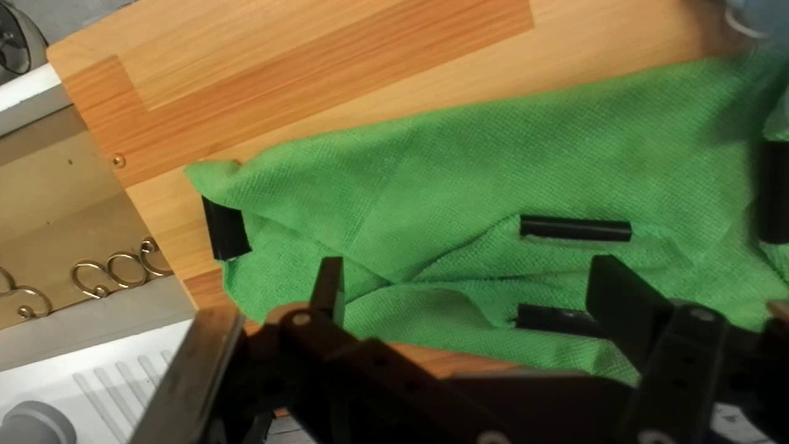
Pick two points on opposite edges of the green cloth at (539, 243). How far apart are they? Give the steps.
Physical size ≈ 25.2 cm
Endpoints: (236, 302), (752, 203)
Apparent size = √((752 − 236)² + (302 − 203)²) = 525 px
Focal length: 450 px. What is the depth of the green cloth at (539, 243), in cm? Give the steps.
Distance from the camera = focal length × physical size ÷ apparent size = 450 × 25.2 ÷ 525 = 21.6 cm
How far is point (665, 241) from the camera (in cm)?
20.0
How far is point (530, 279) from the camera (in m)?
0.22
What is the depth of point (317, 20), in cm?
20.7
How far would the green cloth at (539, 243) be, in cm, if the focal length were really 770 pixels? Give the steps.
Distance from the camera = focal length × physical size ÷ apparent size = 770 × 25.2 ÷ 525 = 37.0 cm
